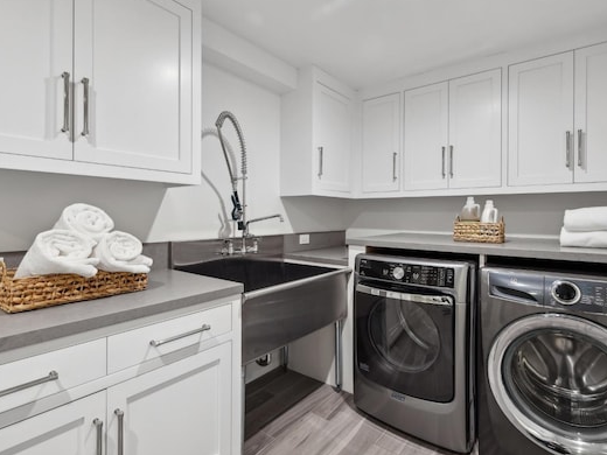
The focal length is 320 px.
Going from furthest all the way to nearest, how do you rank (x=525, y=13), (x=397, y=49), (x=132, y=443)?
(x=397, y=49) > (x=525, y=13) > (x=132, y=443)

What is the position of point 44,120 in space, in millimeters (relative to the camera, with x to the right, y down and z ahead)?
(-867, -362, 1164)

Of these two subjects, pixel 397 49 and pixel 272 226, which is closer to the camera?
pixel 397 49

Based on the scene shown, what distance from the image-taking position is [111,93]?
1305 millimetres

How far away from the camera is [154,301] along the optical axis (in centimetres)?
112

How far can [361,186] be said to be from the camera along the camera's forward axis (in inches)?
102

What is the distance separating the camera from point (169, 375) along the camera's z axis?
3.79 feet

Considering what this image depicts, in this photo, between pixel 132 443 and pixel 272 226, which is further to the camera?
pixel 272 226

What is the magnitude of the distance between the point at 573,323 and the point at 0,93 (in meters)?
2.20

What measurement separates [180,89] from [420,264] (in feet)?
4.73

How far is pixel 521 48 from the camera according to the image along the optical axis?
186 cm

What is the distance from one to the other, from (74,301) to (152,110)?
2.65 feet

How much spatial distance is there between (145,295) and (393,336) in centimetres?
128

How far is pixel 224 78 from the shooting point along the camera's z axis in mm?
2080

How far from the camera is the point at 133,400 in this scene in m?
1.08

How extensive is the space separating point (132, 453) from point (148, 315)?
0.43 metres

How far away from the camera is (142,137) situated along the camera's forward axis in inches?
55.2

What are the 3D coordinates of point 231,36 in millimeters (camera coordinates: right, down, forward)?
(-407, -1101, 1886)

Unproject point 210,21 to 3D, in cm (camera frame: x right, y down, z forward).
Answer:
(-50, -112, 178)

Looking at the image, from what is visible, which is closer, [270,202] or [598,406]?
[598,406]

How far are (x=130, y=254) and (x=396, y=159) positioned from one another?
1.89 meters

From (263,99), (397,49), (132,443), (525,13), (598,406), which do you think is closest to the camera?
(132,443)

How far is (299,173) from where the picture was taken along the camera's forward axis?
7.62 feet
